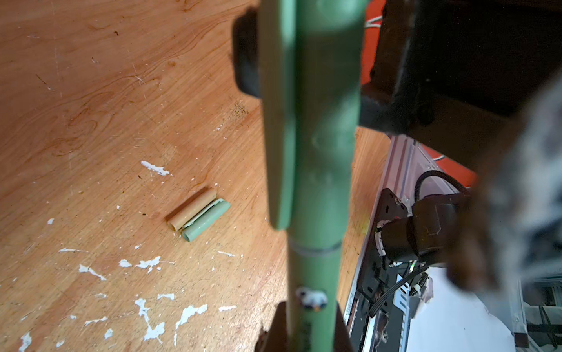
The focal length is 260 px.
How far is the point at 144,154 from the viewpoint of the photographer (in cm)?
29.6

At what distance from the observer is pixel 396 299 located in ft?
1.39

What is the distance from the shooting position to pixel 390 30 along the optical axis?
8.7 cm

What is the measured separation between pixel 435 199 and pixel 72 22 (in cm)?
48.4

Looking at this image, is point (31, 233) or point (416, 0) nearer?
point (416, 0)

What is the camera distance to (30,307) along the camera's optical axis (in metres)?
0.22

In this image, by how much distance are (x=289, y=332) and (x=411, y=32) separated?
0.299 feet

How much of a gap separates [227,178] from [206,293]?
0.12 m

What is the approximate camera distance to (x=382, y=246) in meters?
0.42

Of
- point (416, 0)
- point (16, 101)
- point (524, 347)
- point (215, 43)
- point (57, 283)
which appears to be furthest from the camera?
point (524, 347)

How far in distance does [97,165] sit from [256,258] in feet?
0.62

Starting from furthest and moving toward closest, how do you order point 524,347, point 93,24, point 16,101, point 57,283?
point 524,347 → point 93,24 → point 16,101 → point 57,283

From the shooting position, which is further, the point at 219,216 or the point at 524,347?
the point at 524,347

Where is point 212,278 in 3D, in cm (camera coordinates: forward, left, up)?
(29.3, 7.1, -10.1)

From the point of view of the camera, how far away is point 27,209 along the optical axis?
0.775ft

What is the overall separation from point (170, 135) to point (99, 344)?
192 mm

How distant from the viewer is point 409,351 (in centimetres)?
40.4

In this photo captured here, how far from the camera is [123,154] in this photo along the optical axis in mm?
285

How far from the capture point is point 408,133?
108mm

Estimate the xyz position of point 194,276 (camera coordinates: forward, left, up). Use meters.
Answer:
(0.285, 0.087, -0.095)

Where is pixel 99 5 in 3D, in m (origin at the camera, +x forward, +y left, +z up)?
(0.321, 0.212, 0.188)

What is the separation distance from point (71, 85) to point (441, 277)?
2.093 ft

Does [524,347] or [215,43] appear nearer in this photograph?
[215,43]
